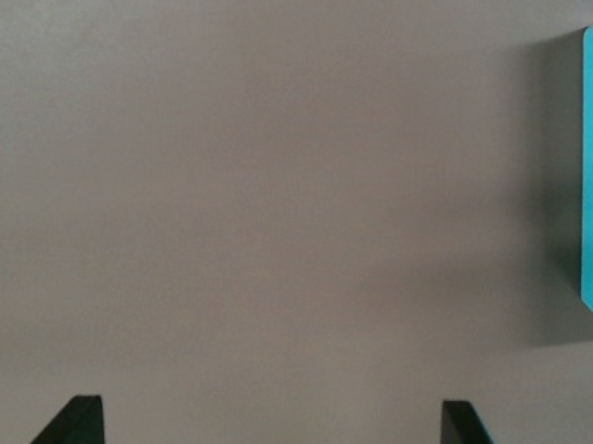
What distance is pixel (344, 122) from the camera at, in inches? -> 22.7 inches
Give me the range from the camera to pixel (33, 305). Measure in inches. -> 24.6 inches
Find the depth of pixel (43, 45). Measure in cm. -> 55.5 centimetres
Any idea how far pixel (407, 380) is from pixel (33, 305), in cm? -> 41.9 centimetres
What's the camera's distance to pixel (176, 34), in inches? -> 21.8 inches
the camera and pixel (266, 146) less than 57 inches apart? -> yes
